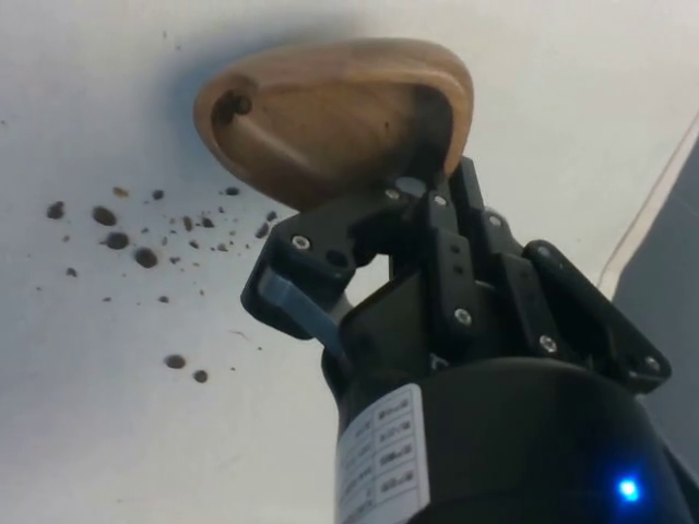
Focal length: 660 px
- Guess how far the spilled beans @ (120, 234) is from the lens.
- 29.0 cm
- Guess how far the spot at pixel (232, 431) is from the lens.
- 43.2 cm
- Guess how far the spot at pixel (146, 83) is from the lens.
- 24.6 cm
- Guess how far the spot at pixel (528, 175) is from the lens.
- 36.6 cm
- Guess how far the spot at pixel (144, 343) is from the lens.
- 34.3 cm
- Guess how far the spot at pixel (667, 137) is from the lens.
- 38.8 cm
